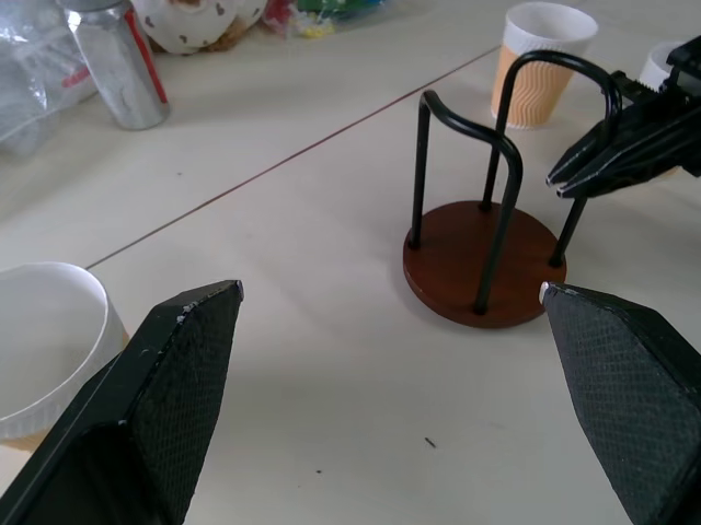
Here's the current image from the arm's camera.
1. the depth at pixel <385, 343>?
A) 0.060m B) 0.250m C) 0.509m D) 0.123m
B) 0.250m
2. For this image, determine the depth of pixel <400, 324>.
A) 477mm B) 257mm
B) 257mm
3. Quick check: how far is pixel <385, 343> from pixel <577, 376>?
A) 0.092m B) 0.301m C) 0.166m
C) 0.166m
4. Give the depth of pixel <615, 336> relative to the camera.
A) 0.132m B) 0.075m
B) 0.075m
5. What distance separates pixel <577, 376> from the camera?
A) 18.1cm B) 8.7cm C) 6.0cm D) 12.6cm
B) 8.7cm
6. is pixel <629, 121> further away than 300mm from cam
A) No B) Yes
A) No
